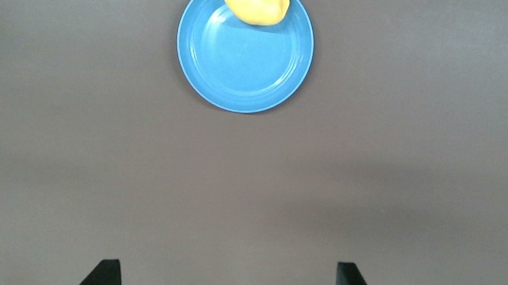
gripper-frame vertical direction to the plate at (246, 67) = up
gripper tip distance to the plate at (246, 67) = 0.43 metres
